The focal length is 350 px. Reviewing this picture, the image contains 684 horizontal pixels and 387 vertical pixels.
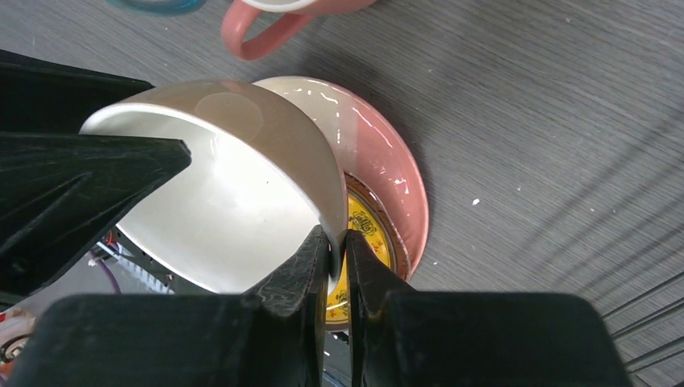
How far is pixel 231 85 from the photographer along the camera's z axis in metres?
0.134

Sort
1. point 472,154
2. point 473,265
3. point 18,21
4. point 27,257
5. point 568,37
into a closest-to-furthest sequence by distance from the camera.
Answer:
point 27,257 → point 568,37 → point 472,154 → point 473,265 → point 18,21

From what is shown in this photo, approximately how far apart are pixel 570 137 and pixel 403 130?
103mm

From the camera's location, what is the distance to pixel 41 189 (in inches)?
4.69

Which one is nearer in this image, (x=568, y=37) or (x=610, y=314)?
(x=568, y=37)

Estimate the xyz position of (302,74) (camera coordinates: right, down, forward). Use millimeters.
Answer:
(-31, -90, 261)

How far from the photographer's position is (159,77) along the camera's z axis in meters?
0.315

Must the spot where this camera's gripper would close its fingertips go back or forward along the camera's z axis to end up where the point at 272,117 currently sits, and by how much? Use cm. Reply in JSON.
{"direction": "back", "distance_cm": 2.7}

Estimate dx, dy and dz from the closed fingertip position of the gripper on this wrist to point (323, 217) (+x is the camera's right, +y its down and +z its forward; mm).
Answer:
(-4, -9, -30)

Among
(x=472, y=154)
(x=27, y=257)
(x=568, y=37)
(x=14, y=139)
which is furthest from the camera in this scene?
(x=472, y=154)

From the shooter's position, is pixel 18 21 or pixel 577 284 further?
pixel 18 21

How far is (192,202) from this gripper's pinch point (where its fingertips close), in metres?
0.084

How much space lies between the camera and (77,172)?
124 millimetres

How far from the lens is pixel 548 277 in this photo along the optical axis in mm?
249

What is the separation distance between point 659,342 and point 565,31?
0.714ft

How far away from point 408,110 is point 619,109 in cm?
12.1

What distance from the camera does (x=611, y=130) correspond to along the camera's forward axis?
0.201 meters

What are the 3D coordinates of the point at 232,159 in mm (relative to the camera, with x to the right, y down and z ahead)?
(-58, -18, 180)

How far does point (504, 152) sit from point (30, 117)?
24.9 centimetres

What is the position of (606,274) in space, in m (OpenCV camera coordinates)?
(0.177, 0.054, 0.233)

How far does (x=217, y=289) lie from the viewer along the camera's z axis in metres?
0.182

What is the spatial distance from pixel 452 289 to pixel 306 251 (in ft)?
0.682

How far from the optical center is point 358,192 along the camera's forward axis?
0.256 meters

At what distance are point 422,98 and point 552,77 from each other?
0.251 ft

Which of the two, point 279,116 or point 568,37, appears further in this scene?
point 568,37

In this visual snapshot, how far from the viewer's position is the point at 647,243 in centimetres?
21.6

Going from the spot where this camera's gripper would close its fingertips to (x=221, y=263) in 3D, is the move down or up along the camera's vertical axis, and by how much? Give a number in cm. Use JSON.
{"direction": "down", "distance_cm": 2.0}
